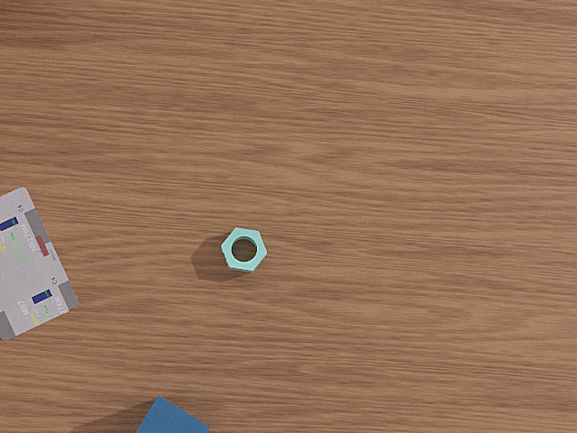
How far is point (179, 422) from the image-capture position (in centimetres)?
83.3

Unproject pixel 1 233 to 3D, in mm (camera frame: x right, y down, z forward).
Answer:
(-184, 11, 879)

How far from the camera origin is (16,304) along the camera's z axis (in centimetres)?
87.3

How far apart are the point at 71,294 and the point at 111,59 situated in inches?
6.14

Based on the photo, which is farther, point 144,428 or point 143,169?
point 143,169

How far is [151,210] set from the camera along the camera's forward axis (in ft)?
2.91

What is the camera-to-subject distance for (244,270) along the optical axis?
0.88 metres

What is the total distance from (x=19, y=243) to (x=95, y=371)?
9.6 centimetres

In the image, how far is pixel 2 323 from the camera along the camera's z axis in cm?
87.1

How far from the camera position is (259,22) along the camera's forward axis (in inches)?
35.78

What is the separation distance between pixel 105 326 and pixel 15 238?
0.265ft

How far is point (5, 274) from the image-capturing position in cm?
87.6

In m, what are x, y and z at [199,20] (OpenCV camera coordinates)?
(-0.059, -0.130, 0.907)

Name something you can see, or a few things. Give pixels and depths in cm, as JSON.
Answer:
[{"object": "card", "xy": [29, 269], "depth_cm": 87.7}]

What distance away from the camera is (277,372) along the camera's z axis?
877 mm

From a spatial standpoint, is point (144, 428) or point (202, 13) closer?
point (144, 428)
